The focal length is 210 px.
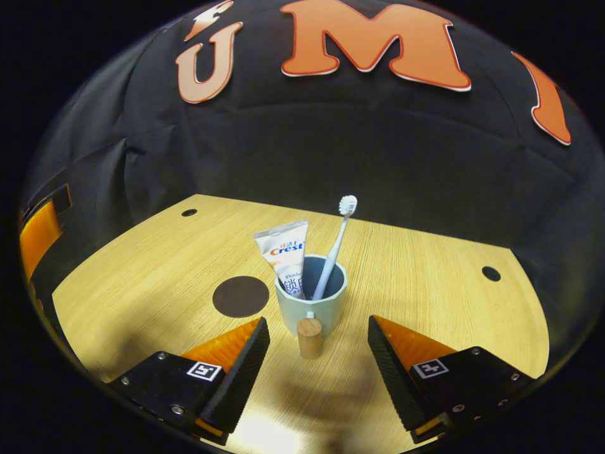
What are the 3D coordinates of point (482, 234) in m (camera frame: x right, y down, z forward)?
(0.454, 0.018, 0.360)

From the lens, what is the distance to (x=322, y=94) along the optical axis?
333mm

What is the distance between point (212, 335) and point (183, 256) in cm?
24.1

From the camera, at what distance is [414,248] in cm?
40.2

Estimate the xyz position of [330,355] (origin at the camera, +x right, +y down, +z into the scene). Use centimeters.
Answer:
(3.2, 18.0, 20.0)

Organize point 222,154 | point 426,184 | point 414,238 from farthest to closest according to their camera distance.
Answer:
point 222,154 > point 414,238 > point 426,184

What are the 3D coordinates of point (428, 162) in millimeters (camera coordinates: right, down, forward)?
(253, -152, 335)

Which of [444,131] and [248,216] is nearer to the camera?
[444,131]

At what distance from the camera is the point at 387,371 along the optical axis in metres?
0.08

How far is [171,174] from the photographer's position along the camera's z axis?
672 mm

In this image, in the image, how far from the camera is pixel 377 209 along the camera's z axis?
0.47 metres

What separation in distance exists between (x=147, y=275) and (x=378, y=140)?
57.9 centimetres

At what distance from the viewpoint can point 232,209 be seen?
24.25 inches

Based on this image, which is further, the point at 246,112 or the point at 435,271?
the point at 246,112

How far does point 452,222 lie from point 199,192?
0.87 metres

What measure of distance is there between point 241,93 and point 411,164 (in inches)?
17.82

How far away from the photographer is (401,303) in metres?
0.27

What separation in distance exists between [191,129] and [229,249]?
495 mm

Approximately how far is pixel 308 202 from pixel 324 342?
1.336 feet

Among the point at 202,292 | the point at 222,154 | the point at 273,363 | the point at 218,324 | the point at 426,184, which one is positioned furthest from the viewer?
the point at 222,154

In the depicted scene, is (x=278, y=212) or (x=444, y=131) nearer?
(x=444, y=131)

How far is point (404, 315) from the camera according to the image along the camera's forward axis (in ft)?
0.82

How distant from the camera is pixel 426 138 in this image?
0.30 m
